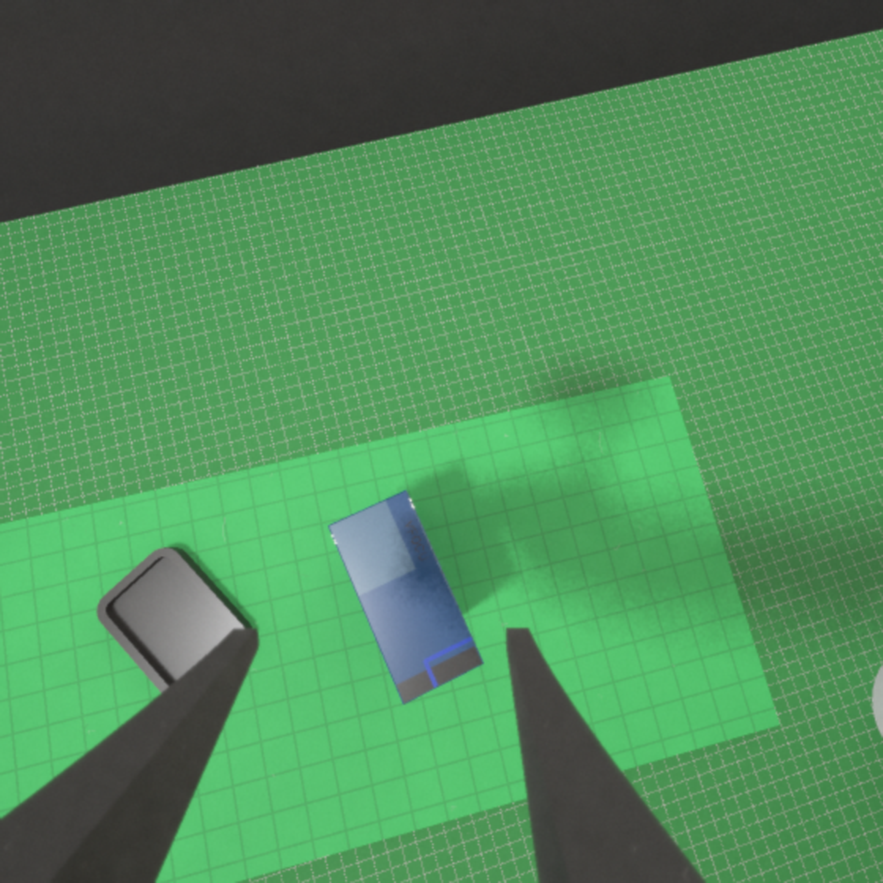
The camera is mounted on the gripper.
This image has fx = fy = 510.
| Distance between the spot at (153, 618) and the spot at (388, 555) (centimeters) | 22 |
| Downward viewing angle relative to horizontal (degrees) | 80 |
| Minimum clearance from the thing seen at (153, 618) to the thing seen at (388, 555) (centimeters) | 10 |
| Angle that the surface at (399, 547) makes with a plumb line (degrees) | 90 |
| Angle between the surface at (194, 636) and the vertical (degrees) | 90 |
